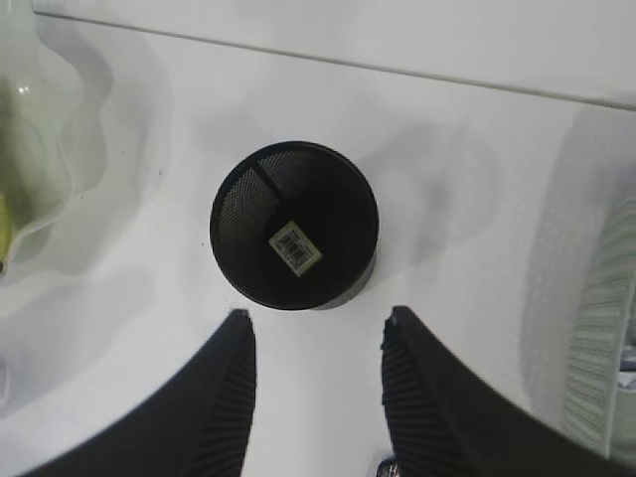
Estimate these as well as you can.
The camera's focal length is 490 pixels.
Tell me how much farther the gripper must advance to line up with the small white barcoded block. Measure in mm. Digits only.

189

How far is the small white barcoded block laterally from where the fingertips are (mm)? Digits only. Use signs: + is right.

-9

